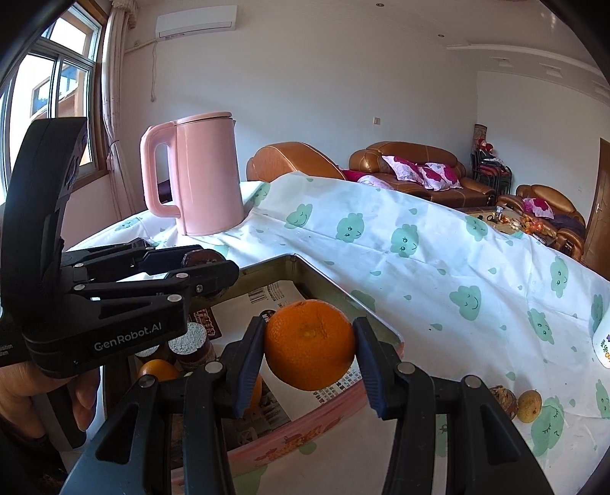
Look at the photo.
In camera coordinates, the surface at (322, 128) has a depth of 91in.
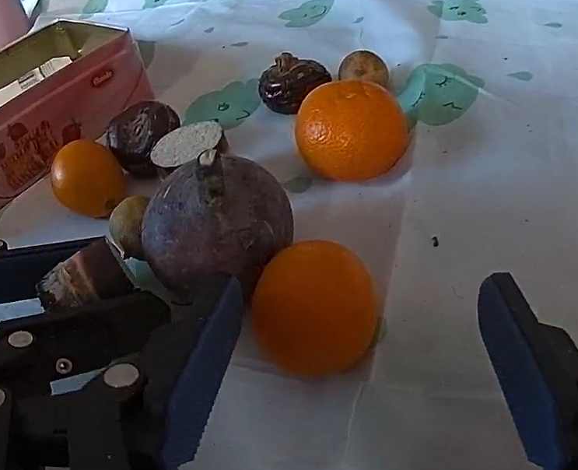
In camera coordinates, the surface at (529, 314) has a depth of 3in.
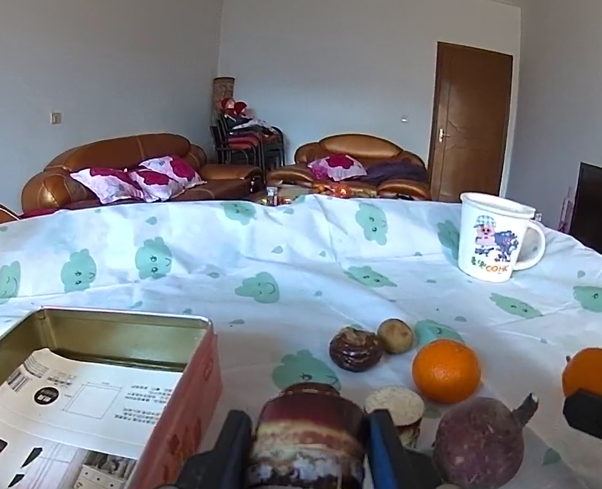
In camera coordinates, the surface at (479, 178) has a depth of 166in.
